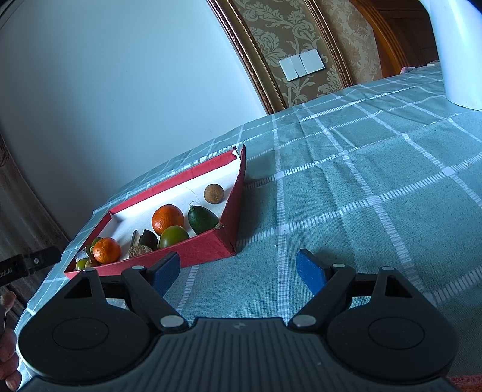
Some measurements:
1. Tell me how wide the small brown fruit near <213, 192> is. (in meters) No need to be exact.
approximately 0.03 m
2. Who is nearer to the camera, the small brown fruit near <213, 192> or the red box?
the red box
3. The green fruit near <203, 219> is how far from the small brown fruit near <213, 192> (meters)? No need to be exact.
approximately 0.07 m
